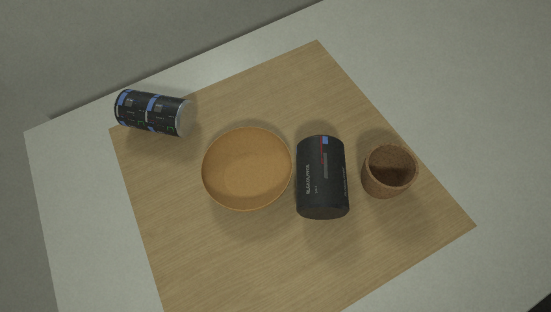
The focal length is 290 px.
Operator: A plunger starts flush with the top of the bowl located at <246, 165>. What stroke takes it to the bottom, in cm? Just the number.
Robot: 3.6
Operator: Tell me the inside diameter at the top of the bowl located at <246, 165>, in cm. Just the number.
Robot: 13.9
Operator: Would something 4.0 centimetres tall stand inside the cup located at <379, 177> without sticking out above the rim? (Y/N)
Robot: Y
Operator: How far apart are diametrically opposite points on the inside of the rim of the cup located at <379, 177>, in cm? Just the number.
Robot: 6.4
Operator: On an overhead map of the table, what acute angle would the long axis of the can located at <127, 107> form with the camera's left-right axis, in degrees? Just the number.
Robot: 14
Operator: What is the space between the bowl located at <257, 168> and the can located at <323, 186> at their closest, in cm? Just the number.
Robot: 0.6
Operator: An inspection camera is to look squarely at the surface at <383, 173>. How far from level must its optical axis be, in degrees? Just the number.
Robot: 90
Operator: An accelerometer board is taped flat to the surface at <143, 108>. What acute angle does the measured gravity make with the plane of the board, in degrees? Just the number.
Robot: 68
